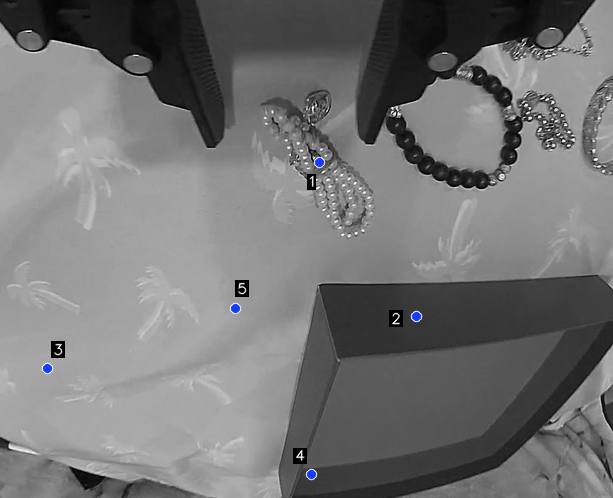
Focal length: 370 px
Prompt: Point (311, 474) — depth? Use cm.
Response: 31.8 centimeters

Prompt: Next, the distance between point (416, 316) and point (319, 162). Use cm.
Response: 9.4 centimeters

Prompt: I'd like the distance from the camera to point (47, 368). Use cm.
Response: 20.6 centimeters

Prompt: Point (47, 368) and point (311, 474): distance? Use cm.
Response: 25.4 centimeters

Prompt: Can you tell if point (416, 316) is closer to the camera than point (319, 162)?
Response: No

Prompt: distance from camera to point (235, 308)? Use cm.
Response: 19.6 centimeters

